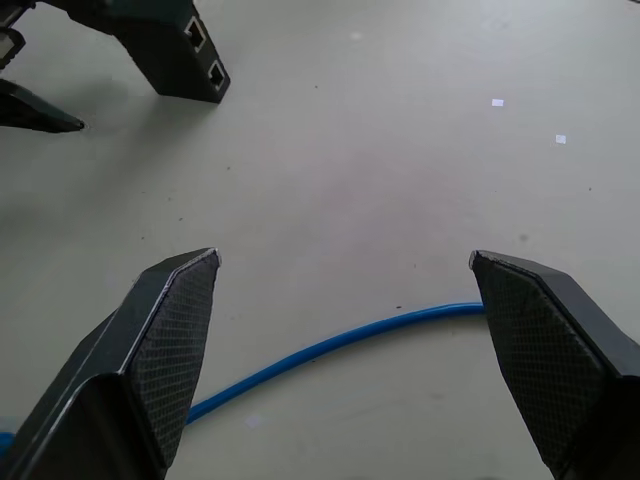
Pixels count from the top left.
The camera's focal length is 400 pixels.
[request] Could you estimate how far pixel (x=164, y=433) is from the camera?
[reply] Approx. 0.067 m
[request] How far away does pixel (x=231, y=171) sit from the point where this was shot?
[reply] Approx. 0.218 m
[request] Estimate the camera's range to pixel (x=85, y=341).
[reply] Approx. 0.063 m
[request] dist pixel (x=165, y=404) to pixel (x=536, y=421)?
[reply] Approx. 0.068 m
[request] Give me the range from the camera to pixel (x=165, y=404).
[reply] Approx. 0.067 m
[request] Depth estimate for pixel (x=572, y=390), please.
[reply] Approx. 0.063 m
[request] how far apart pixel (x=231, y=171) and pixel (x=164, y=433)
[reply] Approx. 0.169 m
